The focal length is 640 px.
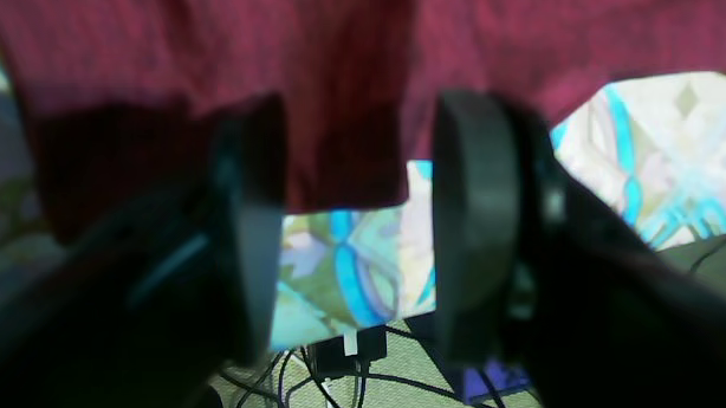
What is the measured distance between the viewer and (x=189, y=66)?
0.127 metres

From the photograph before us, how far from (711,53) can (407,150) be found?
8.5 centimetres

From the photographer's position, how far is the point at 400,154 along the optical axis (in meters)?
0.138

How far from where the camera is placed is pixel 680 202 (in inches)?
6.94

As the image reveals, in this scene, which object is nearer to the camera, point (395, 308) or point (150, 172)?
point (150, 172)

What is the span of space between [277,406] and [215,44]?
957 mm

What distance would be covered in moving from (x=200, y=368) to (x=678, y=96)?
14.0cm

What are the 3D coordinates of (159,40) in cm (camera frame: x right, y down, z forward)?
(-3.9, -3.2, 12.4)

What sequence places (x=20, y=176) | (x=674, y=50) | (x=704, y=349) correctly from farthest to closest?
(x=674, y=50) → (x=20, y=176) → (x=704, y=349)

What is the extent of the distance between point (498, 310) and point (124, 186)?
7.8 cm

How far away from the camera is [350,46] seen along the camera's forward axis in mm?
133

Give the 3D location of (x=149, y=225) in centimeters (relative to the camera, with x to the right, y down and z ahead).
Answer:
(-2.8, 0.3, 8.5)

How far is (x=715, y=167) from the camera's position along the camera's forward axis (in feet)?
0.582

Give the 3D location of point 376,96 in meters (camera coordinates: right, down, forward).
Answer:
(0.003, -0.023, 0.134)

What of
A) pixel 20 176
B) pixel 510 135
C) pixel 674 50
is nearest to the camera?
pixel 510 135

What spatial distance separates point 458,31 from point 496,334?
0.234 feet

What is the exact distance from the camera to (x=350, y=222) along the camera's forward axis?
0.147 metres

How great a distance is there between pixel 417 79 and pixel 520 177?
0.055 metres

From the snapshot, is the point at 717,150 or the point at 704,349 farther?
the point at 717,150

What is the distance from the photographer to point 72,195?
12.4 cm

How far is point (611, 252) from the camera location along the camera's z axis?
0.259ft

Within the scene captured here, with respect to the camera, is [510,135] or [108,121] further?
[108,121]

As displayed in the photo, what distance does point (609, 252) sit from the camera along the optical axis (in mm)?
79
